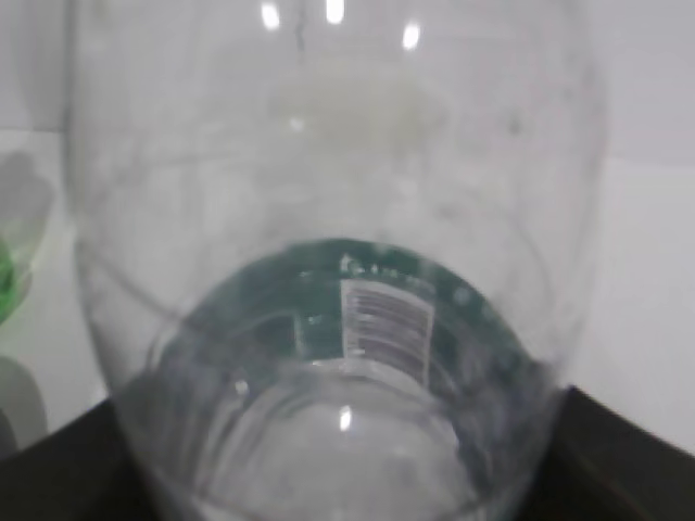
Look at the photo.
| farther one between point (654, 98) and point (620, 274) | Point (654, 98) |
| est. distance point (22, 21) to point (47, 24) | 0.6 inches |
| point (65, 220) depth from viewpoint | 10.9 inches |
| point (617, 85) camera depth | 13.1 inches |
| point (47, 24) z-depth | 13.0 inches |
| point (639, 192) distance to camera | 12.5 inches |
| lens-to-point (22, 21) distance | 13.0 inches |
